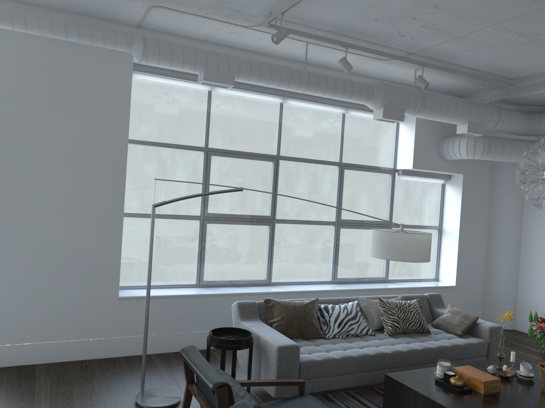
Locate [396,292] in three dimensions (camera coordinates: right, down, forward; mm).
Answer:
(1616, 1164, 6163)

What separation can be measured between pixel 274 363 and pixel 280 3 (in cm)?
284

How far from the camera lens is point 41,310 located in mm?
4310

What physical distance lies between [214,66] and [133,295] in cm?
236

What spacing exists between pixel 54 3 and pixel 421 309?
4.50 m

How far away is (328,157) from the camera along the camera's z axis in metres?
25.5

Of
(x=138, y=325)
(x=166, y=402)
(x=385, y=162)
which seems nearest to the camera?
(x=166, y=402)

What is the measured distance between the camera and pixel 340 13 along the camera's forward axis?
3.92m

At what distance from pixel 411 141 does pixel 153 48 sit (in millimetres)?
3674

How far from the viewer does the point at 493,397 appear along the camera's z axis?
318cm

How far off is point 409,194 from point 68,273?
82.3ft

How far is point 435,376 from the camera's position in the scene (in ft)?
11.5

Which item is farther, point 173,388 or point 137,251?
point 137,251

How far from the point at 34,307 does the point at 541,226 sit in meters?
6.29

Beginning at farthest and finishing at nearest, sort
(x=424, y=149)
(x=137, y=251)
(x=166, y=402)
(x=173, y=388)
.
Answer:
(x=137, y=251)
(x=424, y=149)
(x=173, y=388)
(x=166, y=402)

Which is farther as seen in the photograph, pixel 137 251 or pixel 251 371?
pixel 137 251

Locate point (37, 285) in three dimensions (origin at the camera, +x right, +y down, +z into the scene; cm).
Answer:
(-213, 74, 429)

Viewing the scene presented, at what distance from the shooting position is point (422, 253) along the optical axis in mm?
3304

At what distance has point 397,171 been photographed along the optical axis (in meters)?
6.49

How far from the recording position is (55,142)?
4307mm

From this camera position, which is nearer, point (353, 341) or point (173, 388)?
point (173, 388)

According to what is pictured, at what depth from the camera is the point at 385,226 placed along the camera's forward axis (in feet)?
21.2

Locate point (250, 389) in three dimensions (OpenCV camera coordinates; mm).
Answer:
(-184, 1591, 4038)
